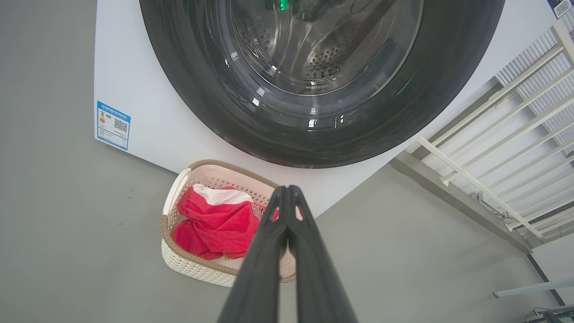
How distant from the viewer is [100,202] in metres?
0.428

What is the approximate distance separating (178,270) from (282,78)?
449mm

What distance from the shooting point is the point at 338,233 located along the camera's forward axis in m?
0.855

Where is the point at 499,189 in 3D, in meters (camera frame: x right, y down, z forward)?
(1.598, 0.135, 1.574)

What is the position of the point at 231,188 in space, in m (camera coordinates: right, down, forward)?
(-0.137, 0.042, 0.538)

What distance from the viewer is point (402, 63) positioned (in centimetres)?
37.0

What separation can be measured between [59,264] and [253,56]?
19.22 inches

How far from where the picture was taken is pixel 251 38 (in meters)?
0.379

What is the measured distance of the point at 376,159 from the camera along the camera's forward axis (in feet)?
1.609

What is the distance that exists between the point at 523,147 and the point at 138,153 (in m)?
2.125

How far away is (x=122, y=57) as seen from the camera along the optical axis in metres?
0.377

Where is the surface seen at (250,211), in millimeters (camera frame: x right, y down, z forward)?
(-82, 91, 491)

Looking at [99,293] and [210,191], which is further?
[210,191]

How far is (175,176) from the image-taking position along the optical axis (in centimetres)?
55.8

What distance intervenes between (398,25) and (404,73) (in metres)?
0.076

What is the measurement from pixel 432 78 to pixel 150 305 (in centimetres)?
64.0

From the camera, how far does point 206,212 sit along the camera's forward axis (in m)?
0.473

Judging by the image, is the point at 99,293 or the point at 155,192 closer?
the point at 99,293

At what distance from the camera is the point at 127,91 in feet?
1.381

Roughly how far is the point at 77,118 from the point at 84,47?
0.927 feet

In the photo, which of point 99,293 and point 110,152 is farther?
point 110,152
